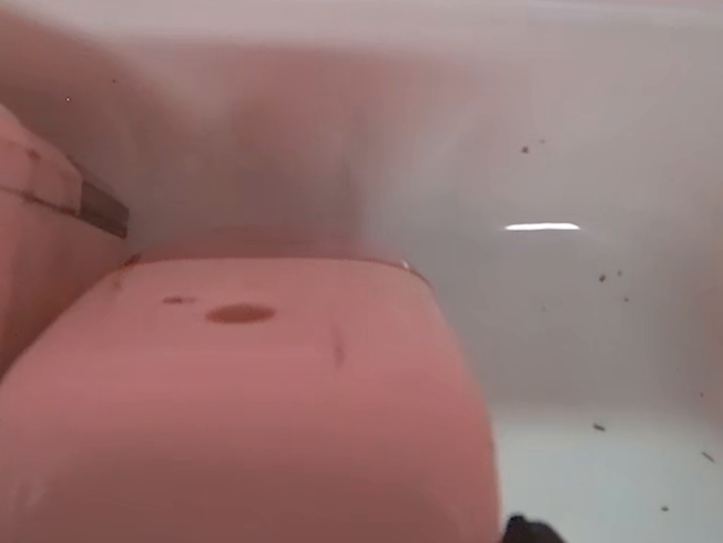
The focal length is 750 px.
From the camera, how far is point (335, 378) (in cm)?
7.3

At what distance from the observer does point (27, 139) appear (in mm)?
94

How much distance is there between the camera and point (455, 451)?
73 millimetres

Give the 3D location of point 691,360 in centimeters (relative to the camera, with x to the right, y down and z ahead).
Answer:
(6.6, 1.5, 16.8)

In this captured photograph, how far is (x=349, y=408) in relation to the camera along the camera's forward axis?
7.2 cm

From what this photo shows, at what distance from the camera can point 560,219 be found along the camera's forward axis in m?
0.165

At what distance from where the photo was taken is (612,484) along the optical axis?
0.547 ft

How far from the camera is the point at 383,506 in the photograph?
0.071m

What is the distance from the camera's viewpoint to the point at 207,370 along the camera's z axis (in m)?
0.072

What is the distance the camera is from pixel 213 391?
0.071m

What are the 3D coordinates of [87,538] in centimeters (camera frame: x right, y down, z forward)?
(-2.5, 2.2, 6.9)
